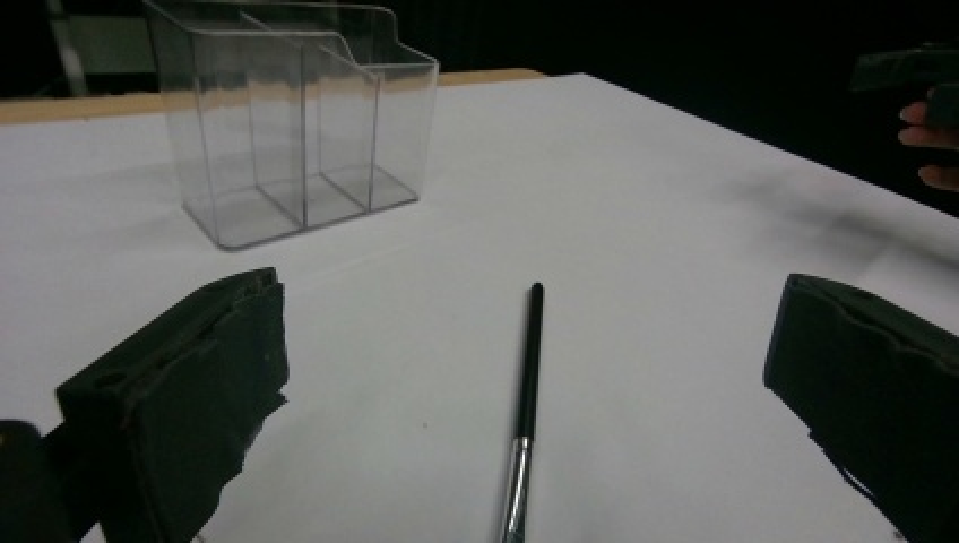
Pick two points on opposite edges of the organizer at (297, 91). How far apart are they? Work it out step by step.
Actual size ≈ 13.0 cm
Edges: (168, 124), (428, 124)
Apparent size = 428 - 168 = 260 px
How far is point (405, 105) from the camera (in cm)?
27.0
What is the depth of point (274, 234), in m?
0.253
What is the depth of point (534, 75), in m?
0.740
